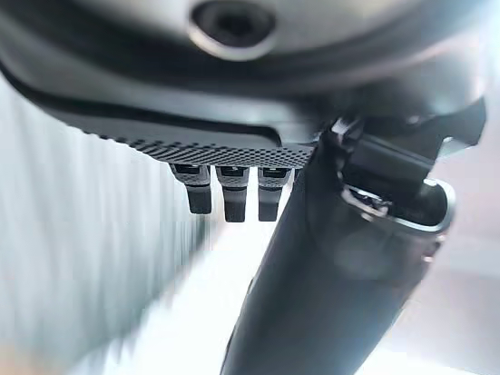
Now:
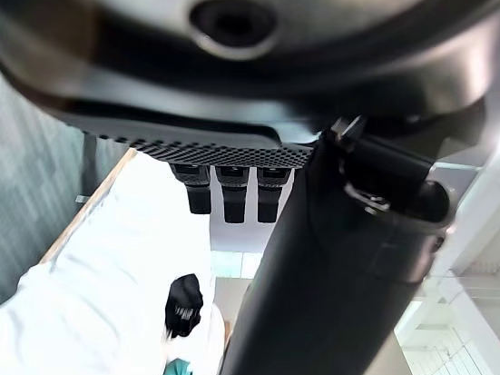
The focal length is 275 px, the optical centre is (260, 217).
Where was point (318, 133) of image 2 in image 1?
on the gripper
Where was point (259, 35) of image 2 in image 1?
on the gripper
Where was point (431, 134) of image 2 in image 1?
on the gripper
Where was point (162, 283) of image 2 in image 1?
hidden
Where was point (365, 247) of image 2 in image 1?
on the gripper
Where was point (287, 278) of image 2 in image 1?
on the gripper
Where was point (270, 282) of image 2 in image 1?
on the gripper
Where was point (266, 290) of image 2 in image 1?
on the gripper
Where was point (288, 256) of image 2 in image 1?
on the gripper
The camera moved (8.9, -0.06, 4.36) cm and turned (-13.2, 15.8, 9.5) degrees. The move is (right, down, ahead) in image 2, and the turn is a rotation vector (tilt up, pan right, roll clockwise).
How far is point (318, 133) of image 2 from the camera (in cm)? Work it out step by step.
In image 1: it moves with the camera, so can't triangulate
Depth ≈ 6.2 cm
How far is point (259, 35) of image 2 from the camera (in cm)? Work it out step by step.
In image 1: it moves with the camera, so can't triangulate
Depth ≈ 4.4 cm
